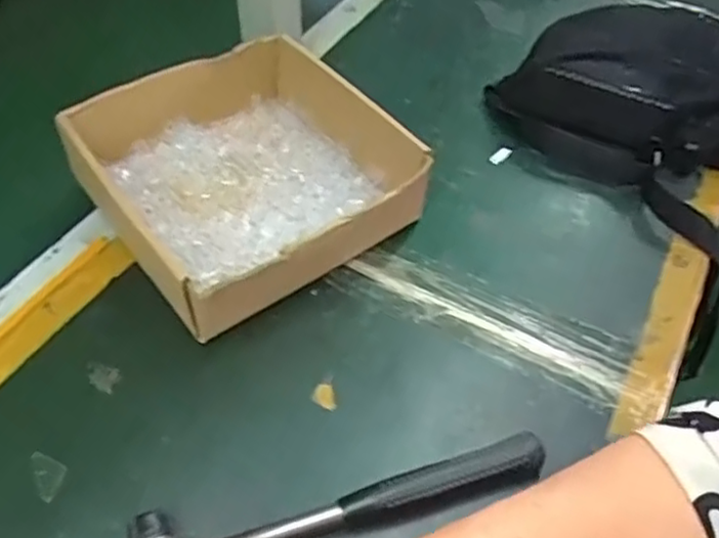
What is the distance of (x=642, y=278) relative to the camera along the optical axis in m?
0.518

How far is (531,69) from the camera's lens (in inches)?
23.44

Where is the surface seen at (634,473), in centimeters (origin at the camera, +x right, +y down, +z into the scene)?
(12.9, 9.6, 32.0)

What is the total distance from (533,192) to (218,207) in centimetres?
26.1

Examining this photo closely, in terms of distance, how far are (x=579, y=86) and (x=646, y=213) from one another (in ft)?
0.418

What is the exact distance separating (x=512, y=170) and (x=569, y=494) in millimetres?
335

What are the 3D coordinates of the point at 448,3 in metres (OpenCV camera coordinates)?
(0.094, -0.281, 0.720)

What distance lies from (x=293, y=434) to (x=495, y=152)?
311mm

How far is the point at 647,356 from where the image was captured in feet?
1.533

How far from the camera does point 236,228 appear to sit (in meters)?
0.498

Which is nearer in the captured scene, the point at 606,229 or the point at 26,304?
the point at 26,304

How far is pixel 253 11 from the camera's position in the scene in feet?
1.886

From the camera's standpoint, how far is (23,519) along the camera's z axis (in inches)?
14.90

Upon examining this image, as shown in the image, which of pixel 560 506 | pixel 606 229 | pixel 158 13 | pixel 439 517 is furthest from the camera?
pixel 158 13

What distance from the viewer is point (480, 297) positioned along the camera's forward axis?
0.493 meters

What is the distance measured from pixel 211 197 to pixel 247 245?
69 mm

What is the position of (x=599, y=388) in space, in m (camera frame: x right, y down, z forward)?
(0.159, 0.079, 0.452)

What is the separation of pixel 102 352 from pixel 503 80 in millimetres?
413

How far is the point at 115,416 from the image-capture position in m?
0.422

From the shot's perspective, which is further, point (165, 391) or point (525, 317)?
point (525, 317)

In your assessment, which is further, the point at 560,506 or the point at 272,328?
the point at 272,328

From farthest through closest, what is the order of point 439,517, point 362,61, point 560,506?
point 362,61
point 439,517
point 560,506

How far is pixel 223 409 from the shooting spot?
430 millimetres
